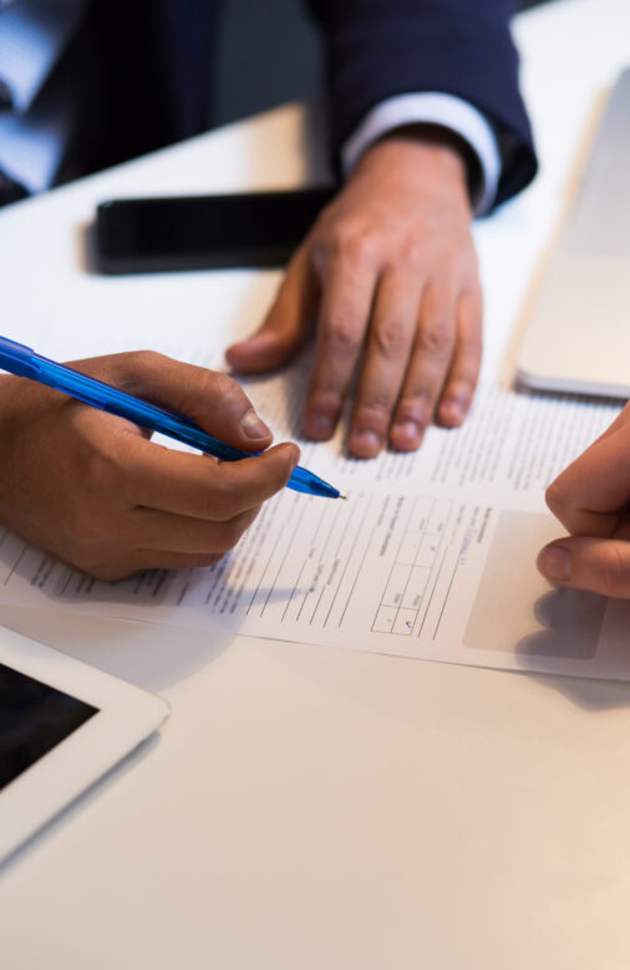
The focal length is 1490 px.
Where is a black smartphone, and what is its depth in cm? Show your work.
Location: (206, 230)
Edge pixels: (96, 240), (315, 218)
Apparent size = sqrt((315 - 96)**2 + (240 - 218)**2) = 220 px
Physical size ~ 11.0 cm
Depth = focal length * physical size / apparent size = 1490 * 11.0 / 220 = 74.5 cm
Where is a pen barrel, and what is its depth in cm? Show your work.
Location: (152, 418)
Edge pixels: (0, 351), (336, 498)
Apparent size = sqrt((336 - 0)**2 + (498 - 351)**2) = 367 px
Physical size ~ 13.3 cm
Depth = focal length * physical size / apparent size = 1490 * 13.3 / 367 = 54.0 cm
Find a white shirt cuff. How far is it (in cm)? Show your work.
Location: (441, 117)
Edge pixels: (366, 116), (499, 153)
Apparent size = sqrt((499 - 366)**2 + (153 - 116)**2) = 138 px
Physical size ~ 7.1 cm
Depth = focal length * physical size / apparent size = 1490 * 7.1 / 138 = 76.7 cm
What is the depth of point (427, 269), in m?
0.684
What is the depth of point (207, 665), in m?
0.534
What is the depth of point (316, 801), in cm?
49.4
